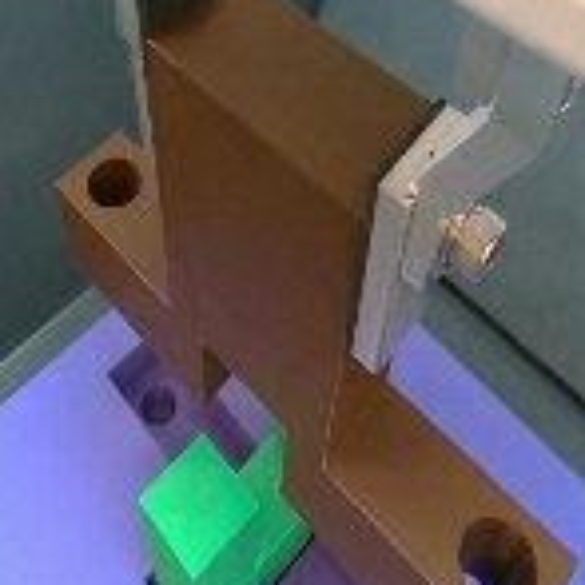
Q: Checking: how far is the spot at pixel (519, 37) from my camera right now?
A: 0.076 m.
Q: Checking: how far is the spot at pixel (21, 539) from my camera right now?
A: 0.251 m.
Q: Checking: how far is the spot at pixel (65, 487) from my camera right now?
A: 0.264 m.
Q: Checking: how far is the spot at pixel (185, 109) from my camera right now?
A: 0.137 m.
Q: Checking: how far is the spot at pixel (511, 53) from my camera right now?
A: 0.097 m.
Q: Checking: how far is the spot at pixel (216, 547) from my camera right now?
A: 0.201 m.
